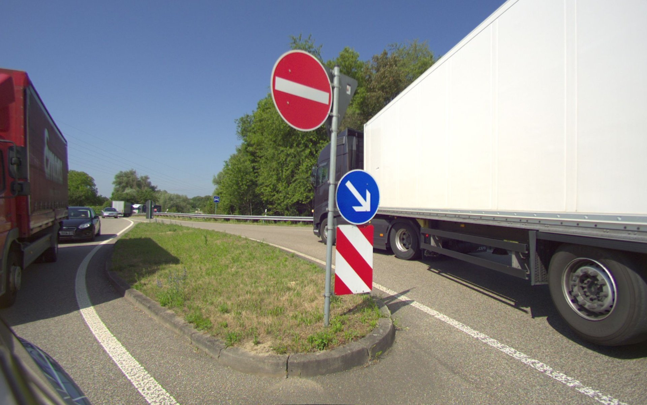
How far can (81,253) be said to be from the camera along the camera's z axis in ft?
35.5

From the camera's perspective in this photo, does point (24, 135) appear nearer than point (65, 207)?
Yes

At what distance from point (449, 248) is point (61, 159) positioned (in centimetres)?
1107

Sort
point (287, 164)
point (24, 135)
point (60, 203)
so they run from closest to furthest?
point (24, 135), point (60, 203), point (287, 164)

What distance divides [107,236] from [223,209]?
90.9 feet

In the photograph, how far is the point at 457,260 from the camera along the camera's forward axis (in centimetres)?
669

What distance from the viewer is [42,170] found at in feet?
22.4

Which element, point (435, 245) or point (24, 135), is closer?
point (24, 135)

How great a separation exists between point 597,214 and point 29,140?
26.0 ft

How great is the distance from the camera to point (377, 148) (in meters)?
10.6

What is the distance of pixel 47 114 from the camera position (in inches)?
298

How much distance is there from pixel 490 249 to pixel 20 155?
888 cm

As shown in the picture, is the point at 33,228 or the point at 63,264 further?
the point at 63,264

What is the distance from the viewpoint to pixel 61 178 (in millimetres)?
9918

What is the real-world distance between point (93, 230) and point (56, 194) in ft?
20.9

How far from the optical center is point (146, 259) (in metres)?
8.04

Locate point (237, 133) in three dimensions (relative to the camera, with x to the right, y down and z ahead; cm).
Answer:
(-1451, -1187, 6016)

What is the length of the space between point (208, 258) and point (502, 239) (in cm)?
674

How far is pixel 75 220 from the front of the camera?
553 inches

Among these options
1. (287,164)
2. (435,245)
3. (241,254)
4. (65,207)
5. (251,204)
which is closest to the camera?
(435,245)

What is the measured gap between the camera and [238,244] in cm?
1114

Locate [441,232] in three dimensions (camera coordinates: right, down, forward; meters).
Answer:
(2.76, 0.67, 7.50)

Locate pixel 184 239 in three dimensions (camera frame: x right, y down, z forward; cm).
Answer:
(-526, 147, 1321)
